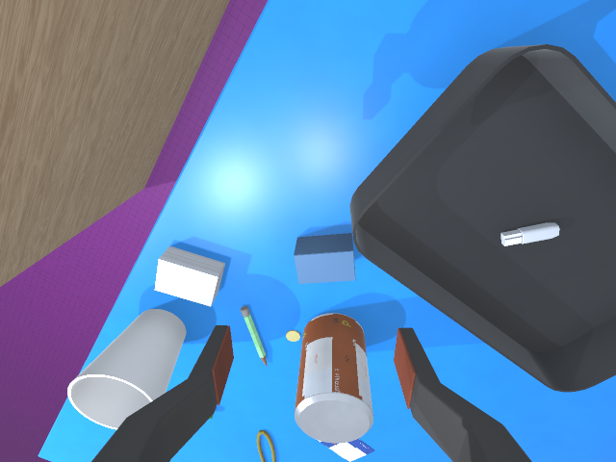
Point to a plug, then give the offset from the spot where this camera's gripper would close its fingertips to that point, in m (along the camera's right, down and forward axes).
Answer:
[530, 234], offset (0.204, -0.047, 0.154)

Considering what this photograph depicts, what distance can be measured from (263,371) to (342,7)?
0.42 m

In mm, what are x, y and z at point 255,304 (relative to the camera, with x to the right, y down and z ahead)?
(-62, 87, 381)

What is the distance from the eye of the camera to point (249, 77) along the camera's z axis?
0.871ft

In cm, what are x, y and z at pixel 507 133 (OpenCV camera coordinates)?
(16.7, -8.2, 26.9)

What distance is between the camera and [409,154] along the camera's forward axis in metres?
0.24

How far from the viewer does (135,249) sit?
1.51m

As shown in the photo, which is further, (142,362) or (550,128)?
(142,362)

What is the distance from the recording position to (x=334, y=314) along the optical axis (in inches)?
14.64

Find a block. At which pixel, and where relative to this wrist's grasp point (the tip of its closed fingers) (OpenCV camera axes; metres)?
(324, 258), offset (0.013, -0.025, 0.157)

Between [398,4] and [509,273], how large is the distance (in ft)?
0.89

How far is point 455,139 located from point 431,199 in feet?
0.19

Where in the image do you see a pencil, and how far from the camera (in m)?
(253, 333), 0.392 m

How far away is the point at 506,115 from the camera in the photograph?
26.3 cm

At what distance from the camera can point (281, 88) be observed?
268 mm

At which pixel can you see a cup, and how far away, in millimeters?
(132, 365), 316 millimeters

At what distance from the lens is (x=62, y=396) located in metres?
2.10

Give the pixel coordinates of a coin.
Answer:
(293, 335)

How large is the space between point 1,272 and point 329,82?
89.4 cm

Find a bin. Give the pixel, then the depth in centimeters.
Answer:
(500, 186), 29.1 centimeters

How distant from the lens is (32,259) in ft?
2.74

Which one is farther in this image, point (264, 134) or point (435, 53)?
point (264, 134)
